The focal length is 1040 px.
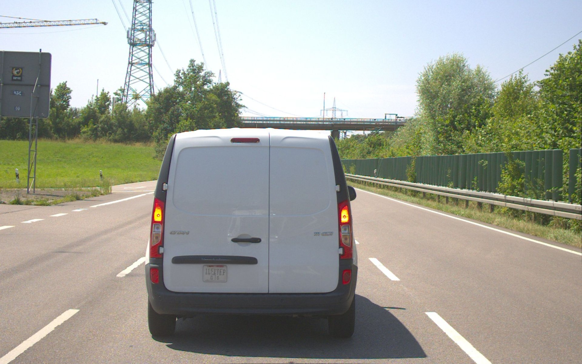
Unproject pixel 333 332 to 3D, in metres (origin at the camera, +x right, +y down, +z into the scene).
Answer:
(0.36, 1.24, 8.42)

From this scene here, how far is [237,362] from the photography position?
25.7 feet

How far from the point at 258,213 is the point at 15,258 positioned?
27.8 ft

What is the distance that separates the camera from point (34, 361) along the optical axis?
7764 millimetres

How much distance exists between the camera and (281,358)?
8.06m

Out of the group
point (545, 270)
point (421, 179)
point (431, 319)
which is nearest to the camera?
point (431, 319)

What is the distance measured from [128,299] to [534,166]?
1807 centimetres

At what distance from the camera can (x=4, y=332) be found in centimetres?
909

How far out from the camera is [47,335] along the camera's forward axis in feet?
29.1

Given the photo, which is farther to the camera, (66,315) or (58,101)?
(58,101)

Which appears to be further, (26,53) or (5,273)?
(26,53)

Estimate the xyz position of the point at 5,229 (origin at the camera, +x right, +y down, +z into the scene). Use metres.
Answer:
(-5.90, 1.06, 21.61)

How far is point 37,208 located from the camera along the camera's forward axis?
30165 millimetres

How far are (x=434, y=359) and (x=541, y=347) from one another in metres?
1.18

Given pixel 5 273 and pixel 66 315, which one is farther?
pixel 5 273

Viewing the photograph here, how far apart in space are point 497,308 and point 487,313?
0.41 metres

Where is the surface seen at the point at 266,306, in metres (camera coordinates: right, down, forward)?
(-0.18, 1.00, 8.13)

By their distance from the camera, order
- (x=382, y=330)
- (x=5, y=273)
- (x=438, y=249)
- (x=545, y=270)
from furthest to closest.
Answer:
(x=438, y=249), (x=545, y=270), (x=5, y=273), (x=382, y=330)

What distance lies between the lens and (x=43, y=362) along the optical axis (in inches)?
308

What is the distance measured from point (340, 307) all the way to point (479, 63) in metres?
49.1

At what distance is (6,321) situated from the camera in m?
9.58

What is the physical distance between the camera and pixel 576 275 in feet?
47.2

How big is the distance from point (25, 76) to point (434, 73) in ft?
78.5
